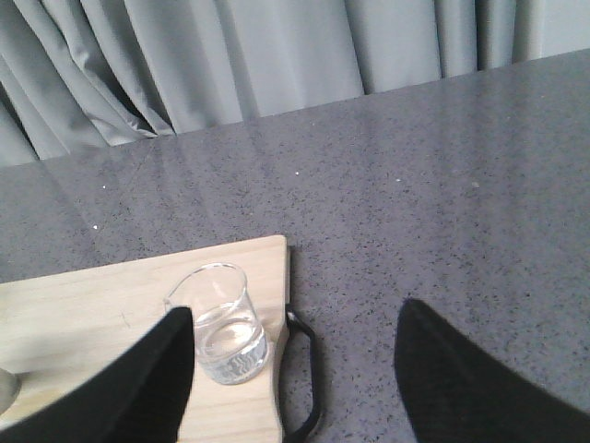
Quick one: how much further out is pixel (59, 281) than pixel (112, 370)? Roughly is fine. Don't use digits. Answer: Thirty-three centimetres
Does the black handle at (315, 369) lie farther from the camera than pixel (519, 227)? Yes or no? Answer: No
How far apart, point to point, are the black handle at (315, 369) and pixel (59, 281)? Roughly is fine. Don't use digits. Answer: Twenty-six centimetres
Need depth of pixel (82, 281) from the camera. Roughly is fine. Don't use digits. Answer: Forty centimetres
Guess how far pixel (188, 73) is from the lens. Roughly is fine. Don't use digits. Answer: Sixty-six centimetres
What's the distance between pixel (519, 227) and pixel (167, 116)? Roughly is fine. Don't use digits. Answer: Fifty-two centimetres
